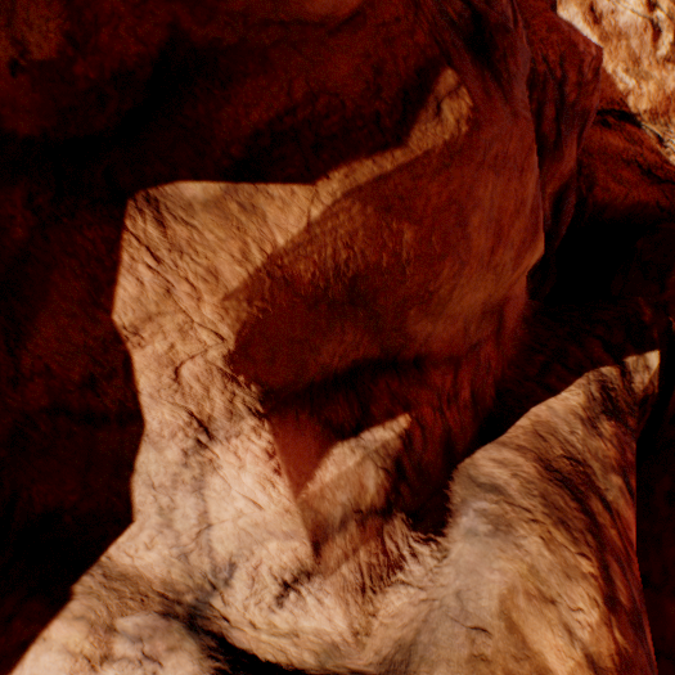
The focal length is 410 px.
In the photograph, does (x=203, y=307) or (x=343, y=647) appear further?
(x=203, y=307)

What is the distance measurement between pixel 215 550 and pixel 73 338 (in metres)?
1.43

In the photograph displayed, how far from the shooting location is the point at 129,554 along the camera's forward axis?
2100mm

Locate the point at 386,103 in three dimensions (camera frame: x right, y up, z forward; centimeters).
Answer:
(32, 153, 269)

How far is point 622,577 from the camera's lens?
7.33 feet

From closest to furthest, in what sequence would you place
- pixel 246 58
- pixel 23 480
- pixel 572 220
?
1. pixel 23 480
2. pixel 246 58
3. pixel 572 220

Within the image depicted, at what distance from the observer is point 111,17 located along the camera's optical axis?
7.39 feet

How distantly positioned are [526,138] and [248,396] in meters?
2.99

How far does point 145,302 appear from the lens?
2344 millimetres

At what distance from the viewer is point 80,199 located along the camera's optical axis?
8.36ft

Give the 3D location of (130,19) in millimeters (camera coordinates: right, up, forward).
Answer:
(-1131, 1739, 2304)

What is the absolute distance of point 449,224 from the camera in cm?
294

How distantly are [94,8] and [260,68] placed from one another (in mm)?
898

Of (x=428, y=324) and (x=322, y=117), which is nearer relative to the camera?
(x=322, y=117)

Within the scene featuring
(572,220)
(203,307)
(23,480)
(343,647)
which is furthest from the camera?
(572,220)

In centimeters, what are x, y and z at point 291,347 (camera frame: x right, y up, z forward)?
(-26, -6, 239)

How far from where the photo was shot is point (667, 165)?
9524mm

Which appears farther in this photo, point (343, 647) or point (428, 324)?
point (428, 324)

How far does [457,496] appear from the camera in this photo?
8.26ft

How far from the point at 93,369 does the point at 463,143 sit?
2.76m

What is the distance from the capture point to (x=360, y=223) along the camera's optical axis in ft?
8.76

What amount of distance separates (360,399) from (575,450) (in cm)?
173

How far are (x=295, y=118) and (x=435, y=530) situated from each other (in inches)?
105
